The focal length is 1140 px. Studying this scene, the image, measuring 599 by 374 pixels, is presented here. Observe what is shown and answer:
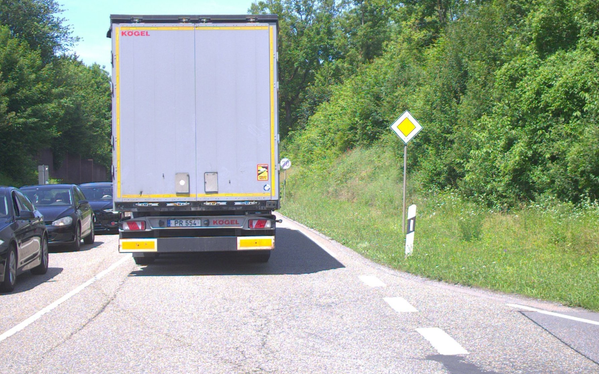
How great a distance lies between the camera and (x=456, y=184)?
36.4 metres

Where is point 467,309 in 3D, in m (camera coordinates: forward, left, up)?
(13.53, -1.99, -1.45)

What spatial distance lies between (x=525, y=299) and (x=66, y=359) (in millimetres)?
6699

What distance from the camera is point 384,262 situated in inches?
785

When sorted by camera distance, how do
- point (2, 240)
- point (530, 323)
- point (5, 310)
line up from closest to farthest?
1. point (530, 323)
2. point (5, 310)
3. point (2, 240)

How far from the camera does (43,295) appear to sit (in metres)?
15.5

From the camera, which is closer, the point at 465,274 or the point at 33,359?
the point at 33,359

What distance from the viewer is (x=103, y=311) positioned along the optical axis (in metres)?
13.4

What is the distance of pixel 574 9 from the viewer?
28.7 metres

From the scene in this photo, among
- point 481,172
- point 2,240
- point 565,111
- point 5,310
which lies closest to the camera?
point 5,310

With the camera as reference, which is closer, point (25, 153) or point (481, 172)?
point (481, 172)

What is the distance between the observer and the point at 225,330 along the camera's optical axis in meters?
11.7

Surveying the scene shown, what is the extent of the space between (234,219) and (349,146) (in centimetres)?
3975

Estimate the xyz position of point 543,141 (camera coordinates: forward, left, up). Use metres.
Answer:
(28.74, -6.13, 1.13)

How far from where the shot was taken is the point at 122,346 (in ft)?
34.7

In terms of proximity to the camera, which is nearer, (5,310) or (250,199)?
(5,310)

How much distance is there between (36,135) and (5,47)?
6.20 m

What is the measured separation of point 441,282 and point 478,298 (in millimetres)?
2094

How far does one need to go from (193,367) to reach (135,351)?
3.23 ft

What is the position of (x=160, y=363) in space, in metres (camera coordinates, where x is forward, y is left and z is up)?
(9.63, 1.17, -1.48)

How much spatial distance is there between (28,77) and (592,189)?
54628mm

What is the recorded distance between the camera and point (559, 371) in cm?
943

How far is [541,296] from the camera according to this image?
1439cm
